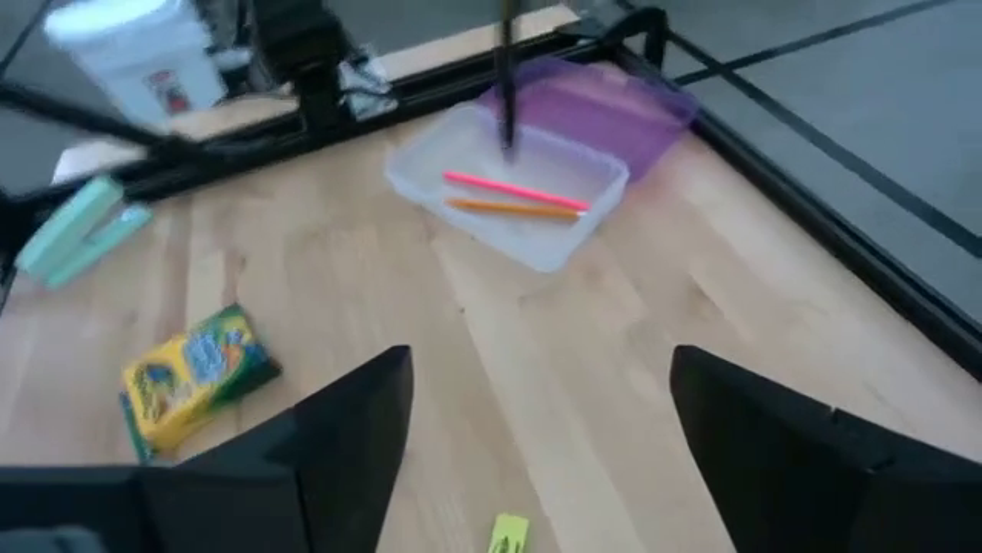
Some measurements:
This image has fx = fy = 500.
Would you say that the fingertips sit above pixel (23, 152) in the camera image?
no

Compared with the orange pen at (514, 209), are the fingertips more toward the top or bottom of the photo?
bottom

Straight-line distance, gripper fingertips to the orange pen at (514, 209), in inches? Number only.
14.8

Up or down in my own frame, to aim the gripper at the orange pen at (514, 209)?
down

